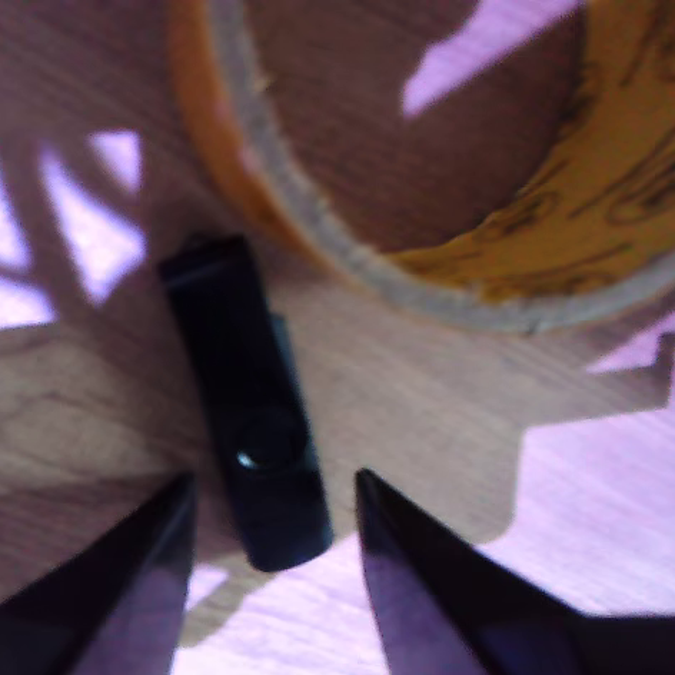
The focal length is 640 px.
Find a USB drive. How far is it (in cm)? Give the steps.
Position in the image: (246, 402)
Opposite edges: (203, 240), (301, 562)
Apparent size = sqrt((301 - 203)**2 + (562 - 240)**2) = 337 px
Real size ~ 6.9 cm
Depth = focal length * real size / apparent size = 640 * 6.9 / 337 = 13.1 cm
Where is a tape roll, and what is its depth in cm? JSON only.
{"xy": [458, 188], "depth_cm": 13.1}
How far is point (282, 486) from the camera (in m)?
0.128
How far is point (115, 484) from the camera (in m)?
0.135
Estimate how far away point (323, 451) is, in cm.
14.2
